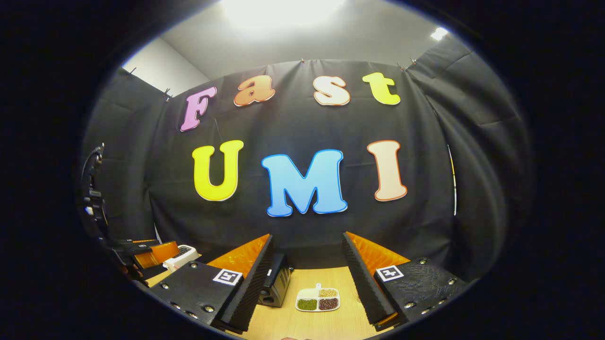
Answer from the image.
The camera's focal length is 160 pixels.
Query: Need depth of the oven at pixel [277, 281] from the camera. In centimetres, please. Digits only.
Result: 36.2
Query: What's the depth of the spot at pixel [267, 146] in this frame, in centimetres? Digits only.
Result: 63.5
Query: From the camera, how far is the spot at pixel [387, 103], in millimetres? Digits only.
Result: 630
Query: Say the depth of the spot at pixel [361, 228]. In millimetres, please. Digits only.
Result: 602
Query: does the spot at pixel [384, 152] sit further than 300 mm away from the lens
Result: Yes
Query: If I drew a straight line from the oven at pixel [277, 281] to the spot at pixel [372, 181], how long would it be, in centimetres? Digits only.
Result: 57.7
